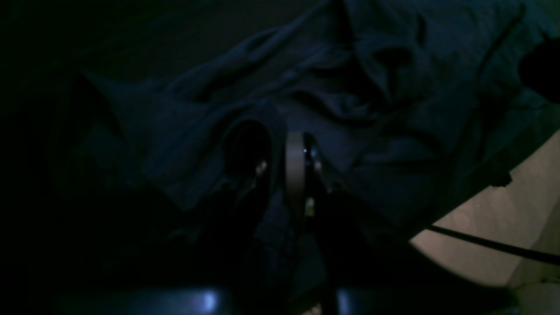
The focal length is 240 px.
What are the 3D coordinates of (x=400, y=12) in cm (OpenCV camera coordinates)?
(9.9, -12.6, 20.2)

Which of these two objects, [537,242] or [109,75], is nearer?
[109,75]

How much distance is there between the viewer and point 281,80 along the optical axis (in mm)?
192

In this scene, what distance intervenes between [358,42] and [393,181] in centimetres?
12.0

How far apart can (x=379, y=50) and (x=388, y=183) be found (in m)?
0.110

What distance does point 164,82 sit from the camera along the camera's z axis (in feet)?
0.603

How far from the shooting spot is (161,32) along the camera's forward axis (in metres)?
0.184

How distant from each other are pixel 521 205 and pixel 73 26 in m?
1.505

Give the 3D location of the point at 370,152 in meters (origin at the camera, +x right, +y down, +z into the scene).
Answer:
(0.072, -0.006, 0.199)

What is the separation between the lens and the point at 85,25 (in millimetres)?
173

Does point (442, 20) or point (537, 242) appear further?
point (537, 242)

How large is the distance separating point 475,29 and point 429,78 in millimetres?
77

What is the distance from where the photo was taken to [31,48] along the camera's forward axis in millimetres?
164

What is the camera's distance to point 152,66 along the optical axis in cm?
18.5

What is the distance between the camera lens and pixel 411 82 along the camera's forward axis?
0.198m

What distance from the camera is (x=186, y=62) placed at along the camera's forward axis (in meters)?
0.186

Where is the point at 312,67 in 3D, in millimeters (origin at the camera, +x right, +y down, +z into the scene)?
(23, -75, 194)

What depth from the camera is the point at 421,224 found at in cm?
21.1

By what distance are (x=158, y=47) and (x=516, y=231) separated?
1446 mm

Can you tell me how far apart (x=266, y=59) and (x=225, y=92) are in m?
0.043
